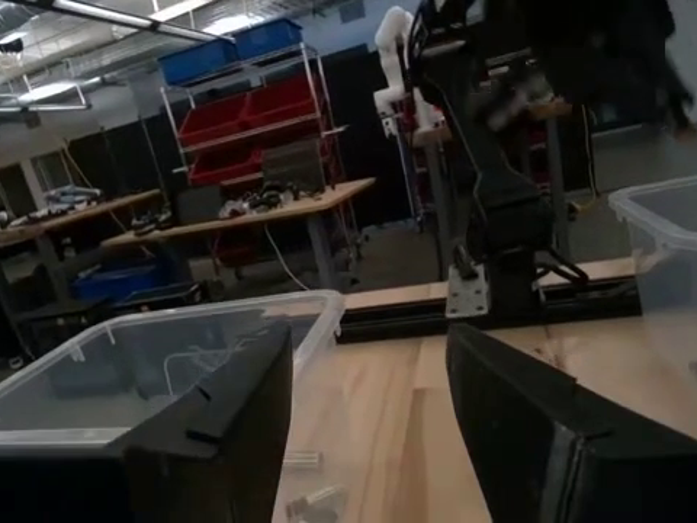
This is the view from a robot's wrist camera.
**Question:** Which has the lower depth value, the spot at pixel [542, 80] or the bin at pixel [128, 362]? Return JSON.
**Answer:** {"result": "spot at pixel [542, 80]"}

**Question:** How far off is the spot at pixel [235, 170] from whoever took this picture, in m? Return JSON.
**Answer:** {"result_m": 3.218}

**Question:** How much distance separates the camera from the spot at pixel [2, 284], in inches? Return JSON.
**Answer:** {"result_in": 115.3}

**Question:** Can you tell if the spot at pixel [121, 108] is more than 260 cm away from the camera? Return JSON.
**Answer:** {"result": true}

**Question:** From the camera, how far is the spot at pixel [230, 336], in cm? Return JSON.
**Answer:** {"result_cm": 40.8}

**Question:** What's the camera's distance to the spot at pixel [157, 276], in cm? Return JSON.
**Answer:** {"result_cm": 292.7}

